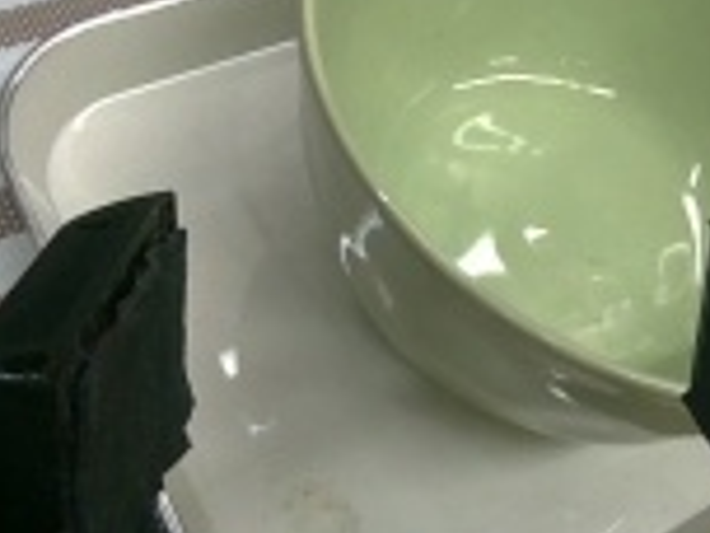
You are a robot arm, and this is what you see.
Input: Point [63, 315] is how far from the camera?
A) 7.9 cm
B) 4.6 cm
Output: A
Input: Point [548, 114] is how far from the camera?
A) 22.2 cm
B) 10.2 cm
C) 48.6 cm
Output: A
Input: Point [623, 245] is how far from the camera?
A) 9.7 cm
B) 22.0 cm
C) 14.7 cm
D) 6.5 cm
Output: B
